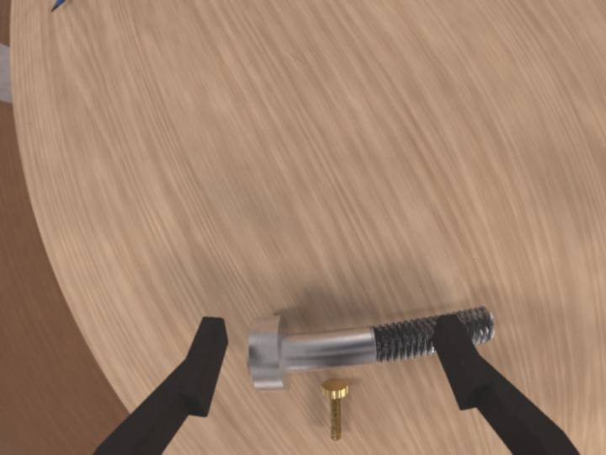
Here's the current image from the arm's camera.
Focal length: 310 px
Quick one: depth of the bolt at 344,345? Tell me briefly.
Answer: The scene depth at the bolt at 344,345 is 131 mm.
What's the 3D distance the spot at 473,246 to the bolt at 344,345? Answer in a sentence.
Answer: Going straight from the spot at 473,246 to the bolt at 344,345 covers 87 mm.
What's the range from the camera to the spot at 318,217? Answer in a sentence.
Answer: The camera is separated from the spot at 318,217 by 156 mm.
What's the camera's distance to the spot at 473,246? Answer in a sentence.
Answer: Relative to the camera, the spot at 473,246 sits at a depth of 151 mm.
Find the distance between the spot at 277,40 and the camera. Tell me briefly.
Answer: The spot at 277,40 sits 152 mm from the camera.
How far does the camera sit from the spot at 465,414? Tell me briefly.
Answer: The spot at 465,414 sits 156 mm from the camera.
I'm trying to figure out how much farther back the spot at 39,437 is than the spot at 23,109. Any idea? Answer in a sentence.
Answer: Measured from the camera, the spot at 39,437 sits behind the spot at 23,109 by 875 mm.
